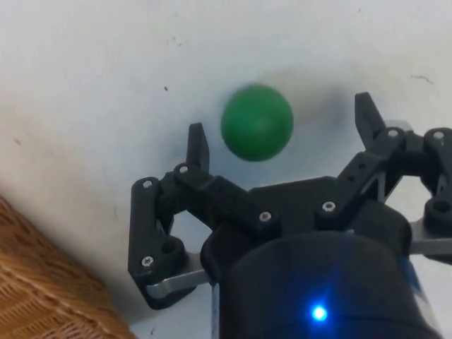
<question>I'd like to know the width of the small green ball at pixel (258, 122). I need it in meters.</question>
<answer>0.041 m</answer>
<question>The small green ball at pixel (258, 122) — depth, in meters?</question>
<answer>0.232 m</answer>
